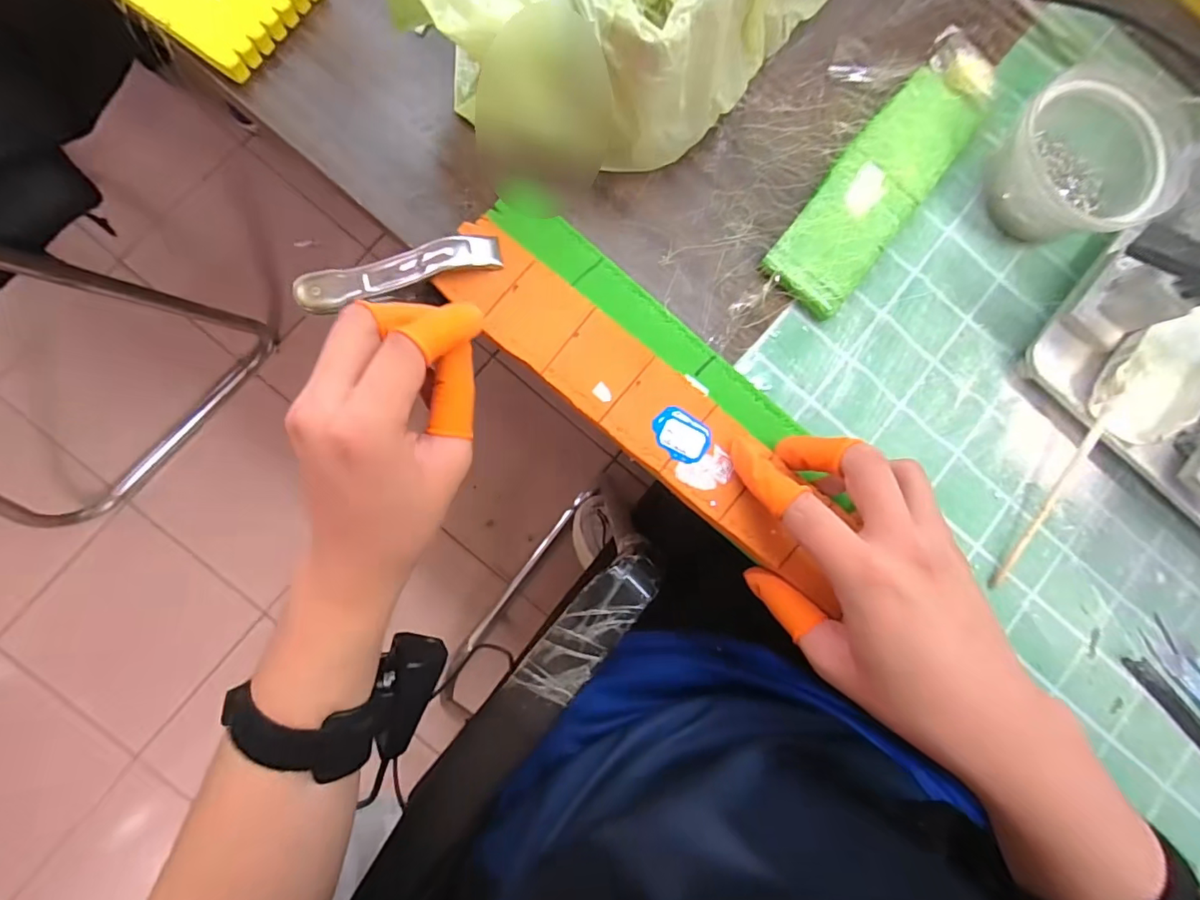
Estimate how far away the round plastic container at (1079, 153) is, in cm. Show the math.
Endpoints: (990, 160), (1195, 160)
Real span ≈ 13.3 cm
Span in pixels = 1195 - 990 = 205 px
Focal length ≈ 520 px
Distance from the camera = focal length * real span / span in pixels = 520 * 13.3 / 205 = 33.7 cm
